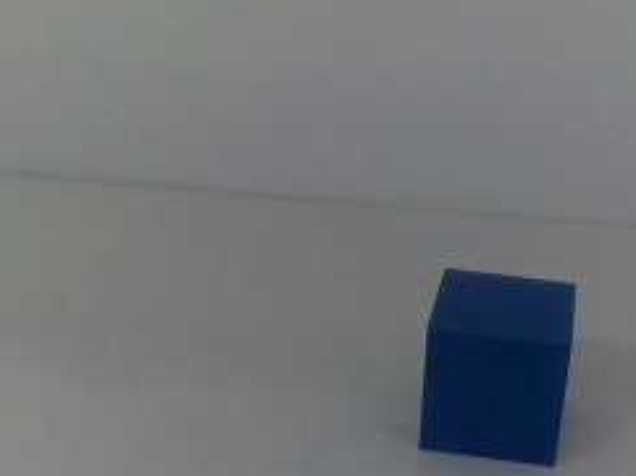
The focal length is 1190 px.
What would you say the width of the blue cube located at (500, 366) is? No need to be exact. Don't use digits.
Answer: Fifty-two millimetres.
